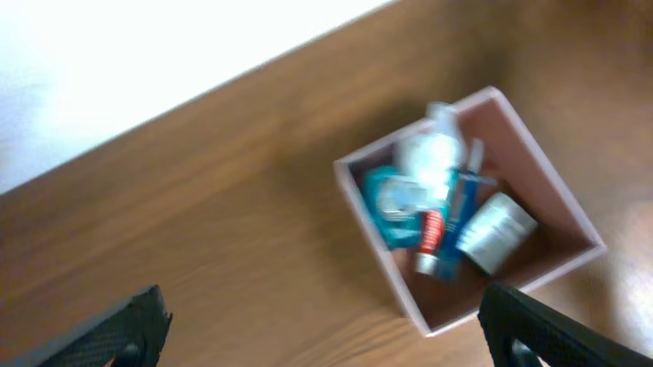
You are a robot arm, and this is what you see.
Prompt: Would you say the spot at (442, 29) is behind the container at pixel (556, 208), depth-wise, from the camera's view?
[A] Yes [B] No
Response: A

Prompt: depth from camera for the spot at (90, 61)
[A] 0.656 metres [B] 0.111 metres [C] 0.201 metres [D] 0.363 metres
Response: D

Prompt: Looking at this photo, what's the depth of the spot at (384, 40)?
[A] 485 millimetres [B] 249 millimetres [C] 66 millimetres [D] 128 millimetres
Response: A

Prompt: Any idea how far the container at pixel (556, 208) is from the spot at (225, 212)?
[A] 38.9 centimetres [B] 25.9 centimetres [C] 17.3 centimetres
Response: A

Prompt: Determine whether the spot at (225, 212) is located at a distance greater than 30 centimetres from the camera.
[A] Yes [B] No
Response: A

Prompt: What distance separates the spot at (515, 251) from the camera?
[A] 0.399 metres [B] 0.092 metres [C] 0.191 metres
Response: A

